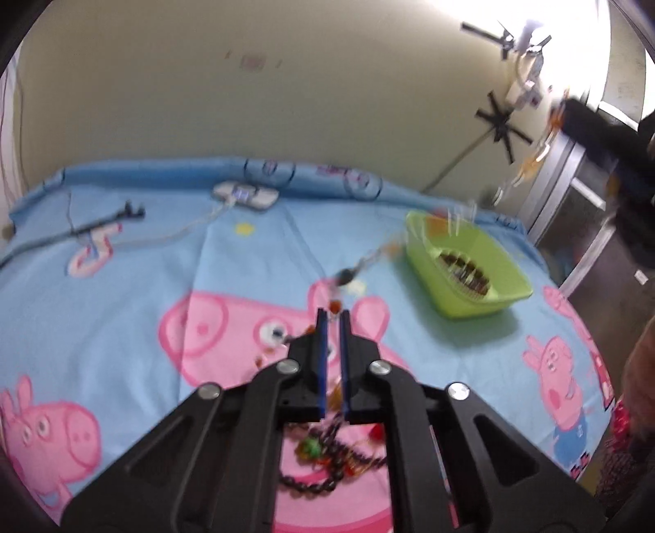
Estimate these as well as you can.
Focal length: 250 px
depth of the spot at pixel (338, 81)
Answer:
31.6 centimeters.
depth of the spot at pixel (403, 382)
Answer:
7.1 centimeters.
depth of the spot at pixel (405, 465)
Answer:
4.1 centimeters.
